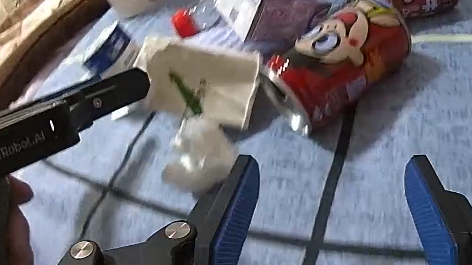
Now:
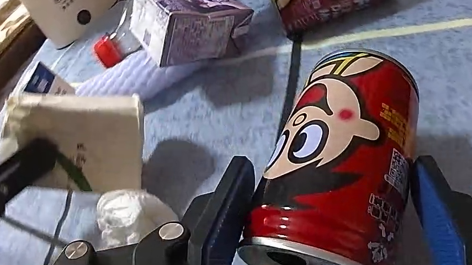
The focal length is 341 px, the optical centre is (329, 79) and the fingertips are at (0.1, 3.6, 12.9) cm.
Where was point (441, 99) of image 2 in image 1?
out of view
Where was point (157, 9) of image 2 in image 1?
out of view
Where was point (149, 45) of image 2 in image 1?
[235, 22]
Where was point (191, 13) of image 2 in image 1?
out of view
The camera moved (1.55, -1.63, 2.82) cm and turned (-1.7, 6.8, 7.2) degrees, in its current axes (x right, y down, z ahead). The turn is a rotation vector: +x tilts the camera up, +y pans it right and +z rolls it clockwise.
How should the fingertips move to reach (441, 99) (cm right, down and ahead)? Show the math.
Match in image 1: out of view, so can't triangulate
Depth ≈ 17.4 cm
Right of the camera ≈ 5.9 cm
Down from the camera ≈ 1.0 cm
Offset = (right, down, depth) - fingertips = (5.9, 1.0, 17.4) - (0.1, 3.6, 12.9) = (5.8, -2.6, 4.5) cm
Between the fingers? no
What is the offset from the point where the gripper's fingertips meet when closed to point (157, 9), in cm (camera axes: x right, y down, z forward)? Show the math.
Match in image 1: out of view, so can't triangulate
Depth ≈ 18.2 cm
Right of the camera ≈ -10.3 cm
Down from the camera ≈ -4.2 cm
Offset = (right, down, depth) - fingertips = (-10.3, -4.2, 18.2) - (0.1, 3.6, 12.9) = (-10.4, -7.8, 5.3) cm
Between the fingers? no
